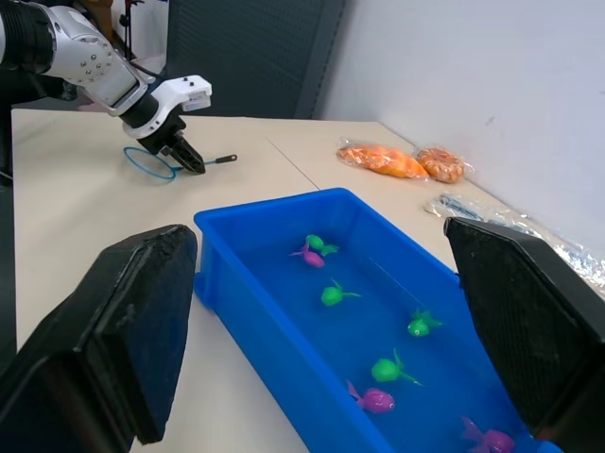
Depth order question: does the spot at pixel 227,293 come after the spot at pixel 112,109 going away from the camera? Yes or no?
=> no
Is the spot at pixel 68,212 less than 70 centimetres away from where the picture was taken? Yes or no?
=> yes
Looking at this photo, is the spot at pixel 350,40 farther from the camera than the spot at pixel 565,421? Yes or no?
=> yes
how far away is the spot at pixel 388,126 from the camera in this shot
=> Close to 101.5 centimetres.
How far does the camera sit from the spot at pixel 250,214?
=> It's roughly 35.7 centimetres from the lens.
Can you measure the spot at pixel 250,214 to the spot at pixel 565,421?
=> About 31.3 centimetres, straight-line.
